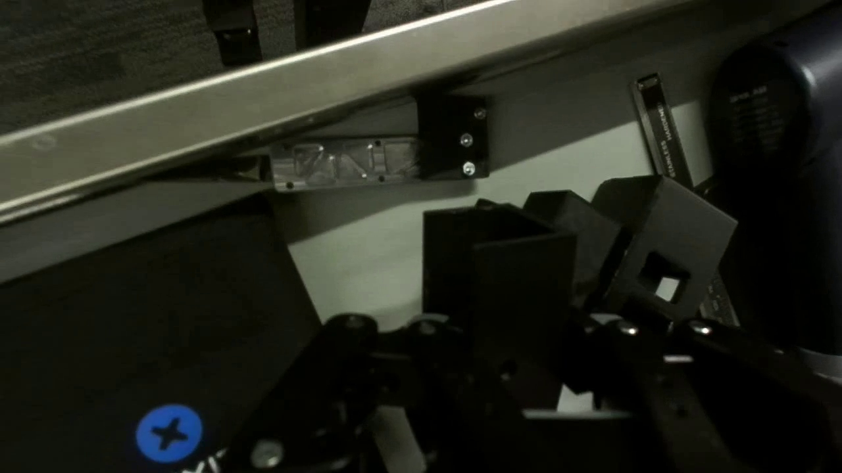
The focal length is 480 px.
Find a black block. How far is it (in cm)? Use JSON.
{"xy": [679, 230], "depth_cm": 20.3}
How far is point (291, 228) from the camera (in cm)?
20.8
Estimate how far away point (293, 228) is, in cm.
20.8
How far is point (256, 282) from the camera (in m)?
0.177
